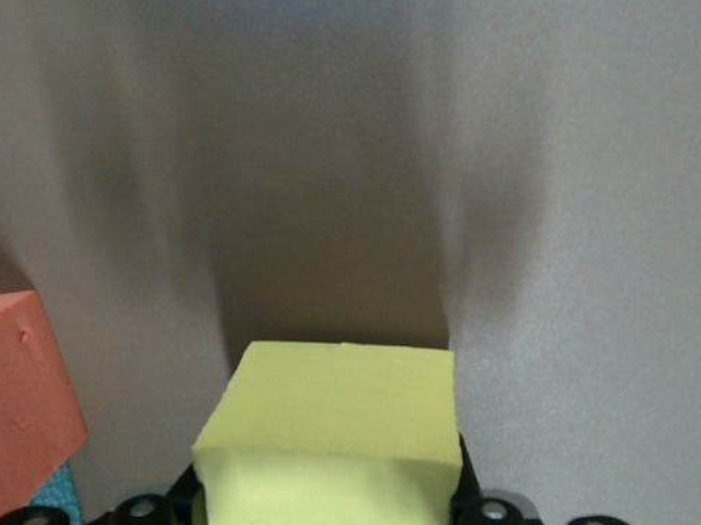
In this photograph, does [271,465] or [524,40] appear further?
[524,40]

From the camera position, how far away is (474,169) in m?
0.16

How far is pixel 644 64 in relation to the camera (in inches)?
5.72

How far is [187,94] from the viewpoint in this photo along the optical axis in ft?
0.54

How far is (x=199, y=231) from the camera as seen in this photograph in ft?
0.58

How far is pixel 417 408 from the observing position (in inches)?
5.50

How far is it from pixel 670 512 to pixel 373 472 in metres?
0.13

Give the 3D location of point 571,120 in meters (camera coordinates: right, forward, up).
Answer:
(0.062, 0.152, 0.040)

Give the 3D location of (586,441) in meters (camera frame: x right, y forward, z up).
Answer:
(0.079, 0.181, -0.060)

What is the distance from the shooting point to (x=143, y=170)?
0.17 meters

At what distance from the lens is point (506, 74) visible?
5.95 inches

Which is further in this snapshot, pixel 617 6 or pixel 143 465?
pixel 143 465

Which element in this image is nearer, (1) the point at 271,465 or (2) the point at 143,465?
(1) the point at 271,465

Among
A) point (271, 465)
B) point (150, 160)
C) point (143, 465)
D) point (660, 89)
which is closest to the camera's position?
point (271, 465)

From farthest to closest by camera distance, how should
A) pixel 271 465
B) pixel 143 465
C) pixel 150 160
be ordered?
pixel 143 465 > pixel 150 160 > pixel 271 465

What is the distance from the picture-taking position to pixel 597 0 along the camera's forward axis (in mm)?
142

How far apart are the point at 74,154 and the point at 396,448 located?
5.23 inches

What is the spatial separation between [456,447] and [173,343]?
0.11m

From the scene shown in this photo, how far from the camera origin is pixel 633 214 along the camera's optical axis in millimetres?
157

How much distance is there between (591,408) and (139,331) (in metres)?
0.15

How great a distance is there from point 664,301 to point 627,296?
11mm

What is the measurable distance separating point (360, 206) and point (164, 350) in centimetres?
8.6

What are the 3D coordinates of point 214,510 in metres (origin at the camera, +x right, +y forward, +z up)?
(-0.031, 0.128, -0.057)
